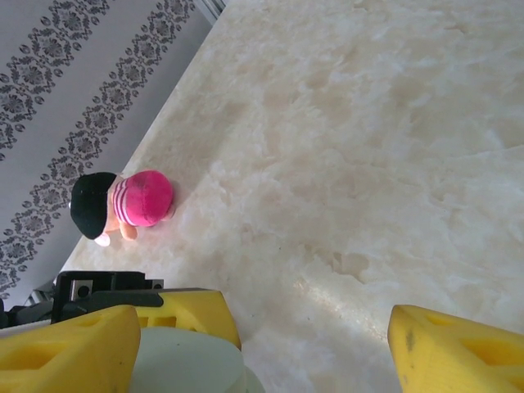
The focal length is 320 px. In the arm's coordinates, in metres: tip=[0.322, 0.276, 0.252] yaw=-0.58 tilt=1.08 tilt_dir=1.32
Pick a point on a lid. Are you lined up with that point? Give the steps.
Lid: pixel (184, 364)
Spot straight below the gripper: (412, 363)
Error right in the image: about -0.027 m
Error up in the image: about -0.010 m
Image right, in the arm's axes = (cos(yaw), sin(yaw)) = (cos(-0.58), sin(-0.58)) = (0.836, -0.548)
Image up, in the arm's axes = (-sin(yaw), cos(yaw)) = (0.548, 0.836)
Move = error right * image right + error up * image up = -0.027 * (0.836, -0.548) + (-0.010) * (0.548, 0.836) = (-0.028, 0.006) m
Target = tip + move = (0.322, 0.276) + (-0.028, 0.006) = (0.294, 0.282) m
Distance to move = sqrt((-0.028)^2 + 0.006^2) = 0.029 m
Lined up (within 0.02 m)? 0.029 >= 0.02, so no
